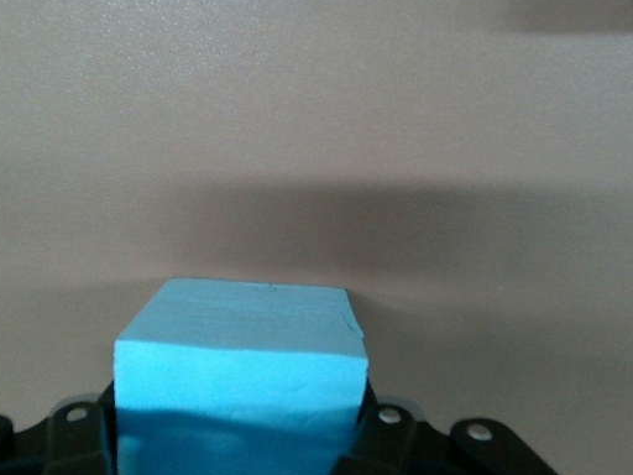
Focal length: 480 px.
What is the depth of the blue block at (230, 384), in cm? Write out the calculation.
Actual size ≈ 6.1 cm
Opposite edges: (115, 384), (365, 384)
Apparent size = 365 − 115 = 250 px
Distance = focal length × actual size ÷ apparent size = 480 × 6.1 ÷ 250 = 11.7 cm
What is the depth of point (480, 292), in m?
0.171
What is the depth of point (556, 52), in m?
0.156
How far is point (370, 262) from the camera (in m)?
0.170
